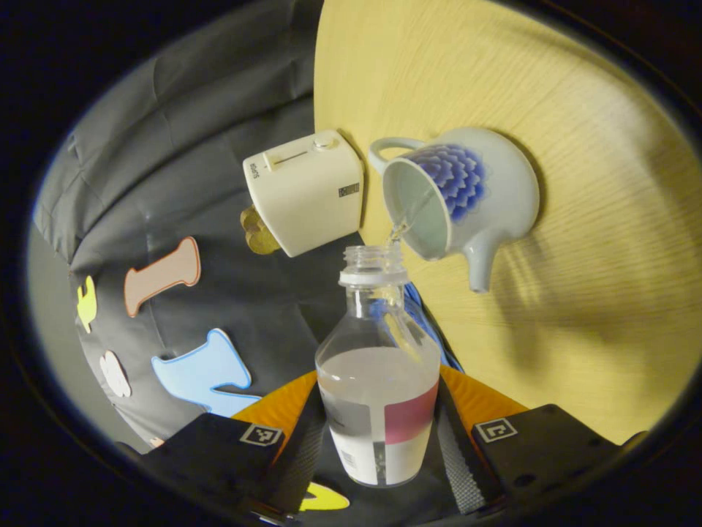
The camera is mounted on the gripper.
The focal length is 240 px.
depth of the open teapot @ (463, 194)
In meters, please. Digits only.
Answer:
0.08
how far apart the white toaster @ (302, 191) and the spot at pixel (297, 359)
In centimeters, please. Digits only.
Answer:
36
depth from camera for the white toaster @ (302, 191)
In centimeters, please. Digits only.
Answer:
29
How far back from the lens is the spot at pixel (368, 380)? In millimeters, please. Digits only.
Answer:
89
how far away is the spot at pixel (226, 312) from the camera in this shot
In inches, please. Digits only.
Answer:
18
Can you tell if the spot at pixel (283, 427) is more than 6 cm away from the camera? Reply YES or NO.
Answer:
YES.
